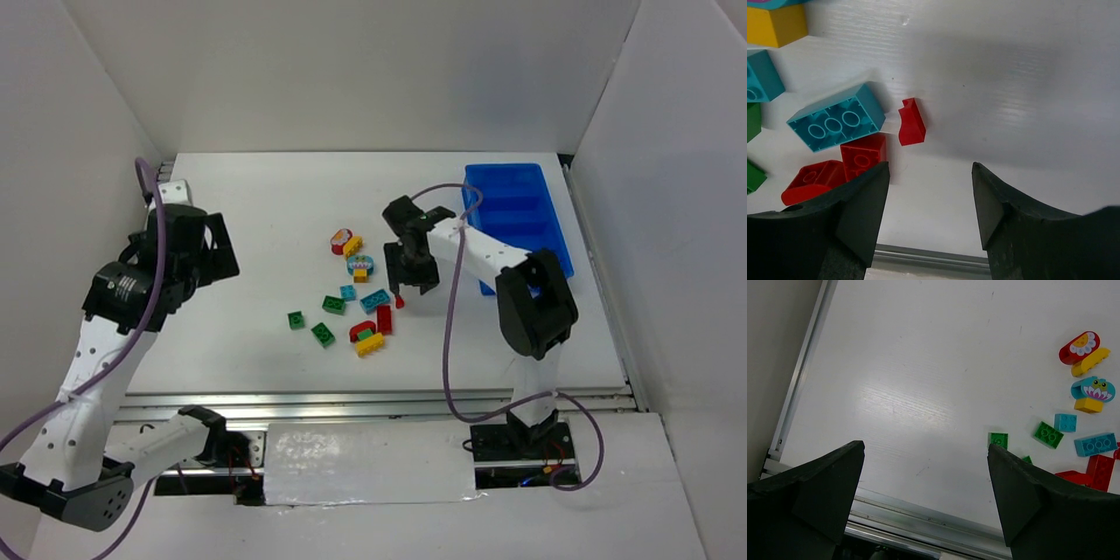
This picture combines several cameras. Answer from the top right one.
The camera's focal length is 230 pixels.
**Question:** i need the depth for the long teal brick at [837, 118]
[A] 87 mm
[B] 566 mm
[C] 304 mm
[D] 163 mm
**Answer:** D

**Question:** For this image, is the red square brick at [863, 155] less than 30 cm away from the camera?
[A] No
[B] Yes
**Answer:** B

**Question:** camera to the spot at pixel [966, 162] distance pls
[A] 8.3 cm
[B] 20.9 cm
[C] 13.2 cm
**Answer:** B

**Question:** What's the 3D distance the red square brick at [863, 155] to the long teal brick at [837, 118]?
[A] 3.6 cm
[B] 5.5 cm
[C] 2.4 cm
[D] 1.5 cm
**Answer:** A

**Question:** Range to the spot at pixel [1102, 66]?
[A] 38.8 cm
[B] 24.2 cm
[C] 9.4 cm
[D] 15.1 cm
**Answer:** D

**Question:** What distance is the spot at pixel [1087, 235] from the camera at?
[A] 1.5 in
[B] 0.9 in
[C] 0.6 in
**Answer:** A

